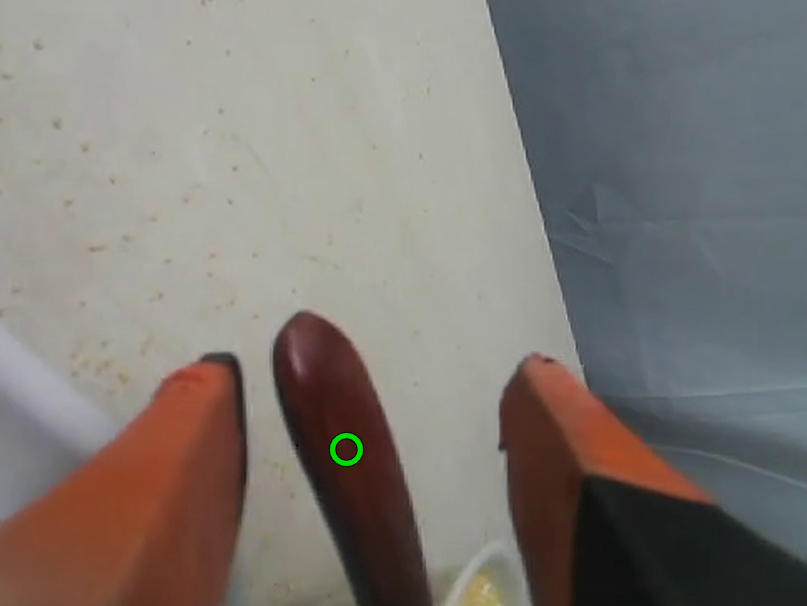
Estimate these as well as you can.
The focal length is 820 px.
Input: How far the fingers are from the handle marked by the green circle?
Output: 1.8 centimetres
